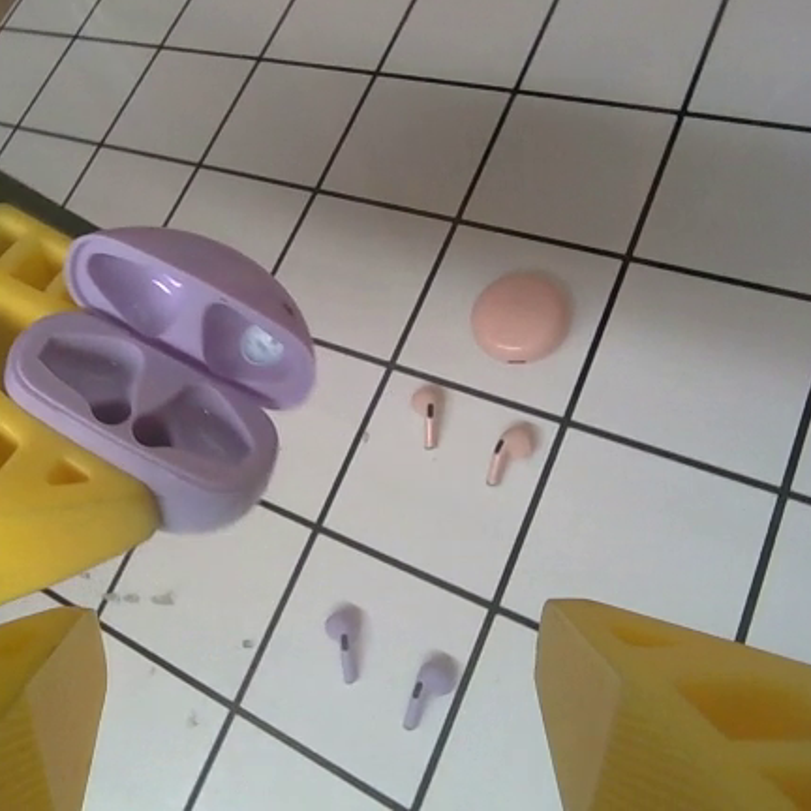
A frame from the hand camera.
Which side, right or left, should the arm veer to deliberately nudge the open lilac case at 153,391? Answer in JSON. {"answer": "left"}
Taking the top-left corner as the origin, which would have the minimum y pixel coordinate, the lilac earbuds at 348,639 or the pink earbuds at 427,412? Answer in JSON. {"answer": "the pink earbuds"}
